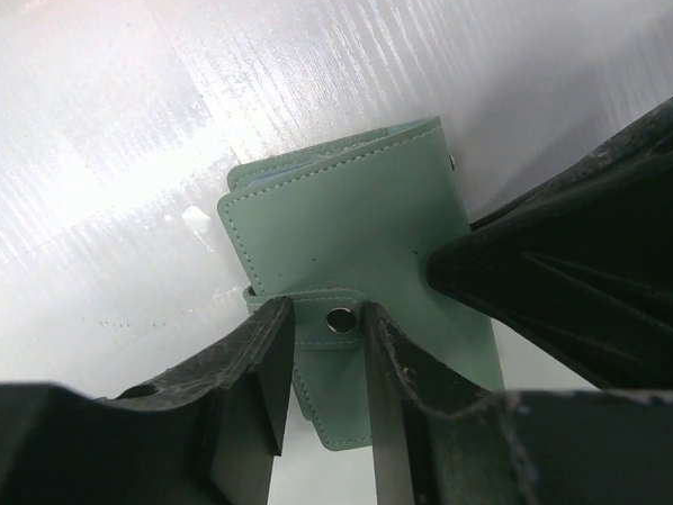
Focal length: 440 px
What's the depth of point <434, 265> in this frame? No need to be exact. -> 0.14 metres or so.
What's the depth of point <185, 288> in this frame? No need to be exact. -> 0.17 metres or so.
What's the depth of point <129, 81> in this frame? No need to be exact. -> 0.15 metres or so.
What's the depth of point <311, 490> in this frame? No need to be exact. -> 0.19 metres or so.
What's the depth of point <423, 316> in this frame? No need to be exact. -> 0.15 metres or so.
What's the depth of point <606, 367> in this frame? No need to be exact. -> 0.11 metres or so.
